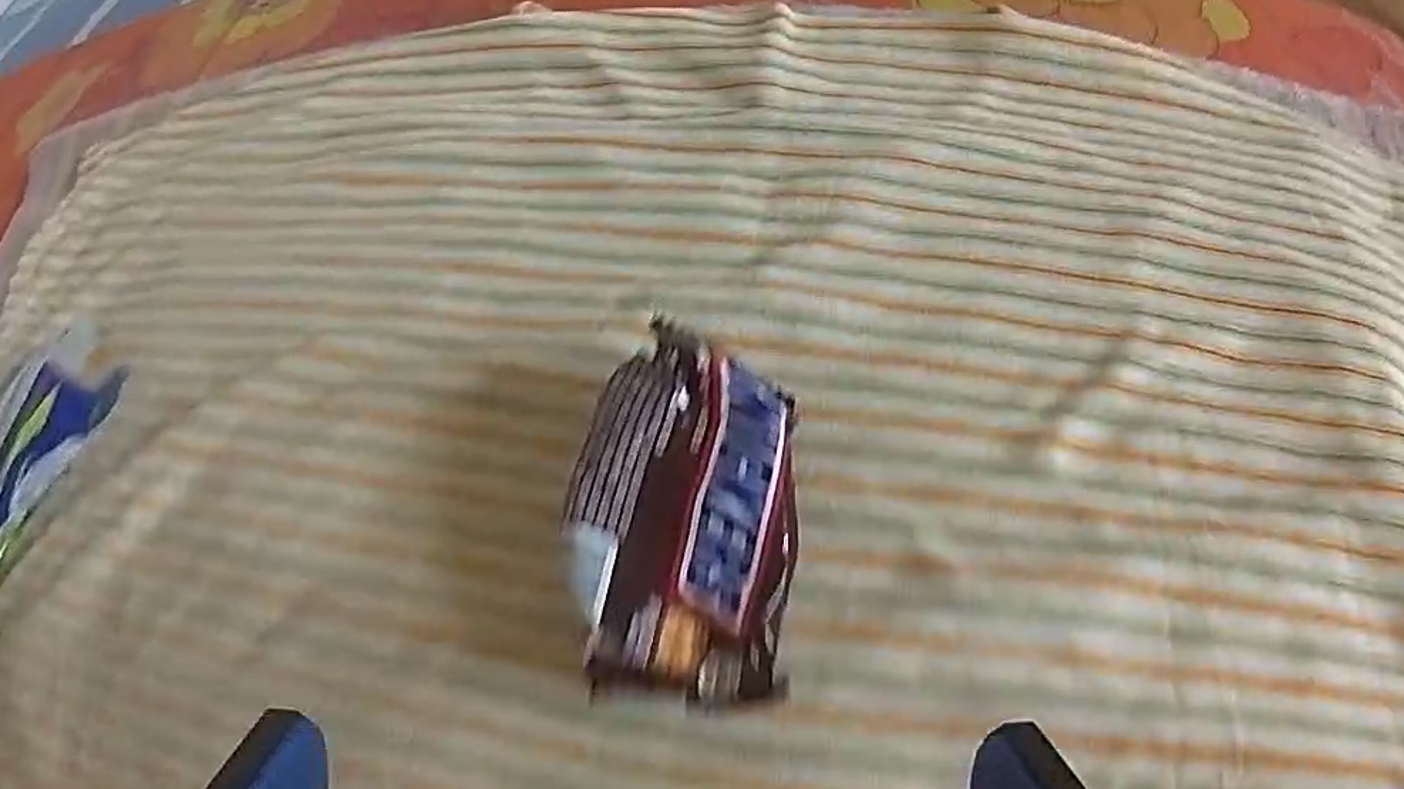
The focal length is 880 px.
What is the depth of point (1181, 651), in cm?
16.5
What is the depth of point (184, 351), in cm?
25.4
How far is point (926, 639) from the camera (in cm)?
17.8
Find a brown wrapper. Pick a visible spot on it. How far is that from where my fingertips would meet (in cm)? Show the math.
Where the fingertips would meet: at (648, 717), depth ≈ 12.9 cm
Brown wrapper: at (686, 530), depth ≈ 17.9 cm
Forward = object depth − fingertip depth = 17.9 − 12.9 = 5.0 cm
Right of the fingertips ≈ 0.8 cm
Down from the fingertips ≈ -2.5 cm
Distance = √(forward² + right² + down²) = √(5.0² + 0.8² + (-2.5)²) = 5.6 cm
